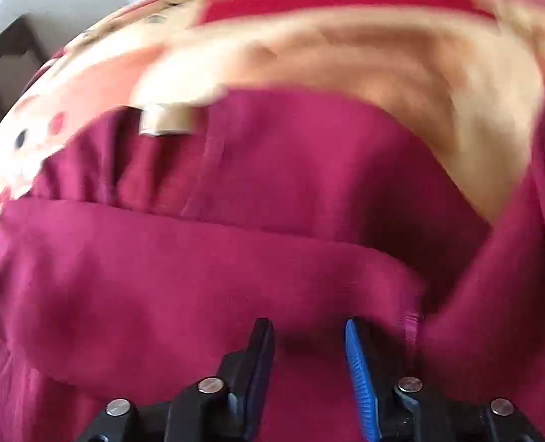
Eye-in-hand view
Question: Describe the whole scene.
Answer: A crumpled, folded piece of dark pink cloth fills most of the view, lying on a blurry, patterned surface in cream, tan and red. Dark gripper fingers with small metal screws reach in from the bottom edge.

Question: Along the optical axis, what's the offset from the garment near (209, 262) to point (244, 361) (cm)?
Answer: -5.3

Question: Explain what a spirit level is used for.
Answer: A spirit level is used to check whether a surface is perfectly horizontal or vertical.

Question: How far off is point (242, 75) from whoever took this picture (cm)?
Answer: 18.1

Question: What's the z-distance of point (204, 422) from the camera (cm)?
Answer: 6.2

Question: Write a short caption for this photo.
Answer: Robot gripper above folded magenta cloth

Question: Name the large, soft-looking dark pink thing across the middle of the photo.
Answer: A piece of fabric, possibly a garment

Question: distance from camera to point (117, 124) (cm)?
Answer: 20.2

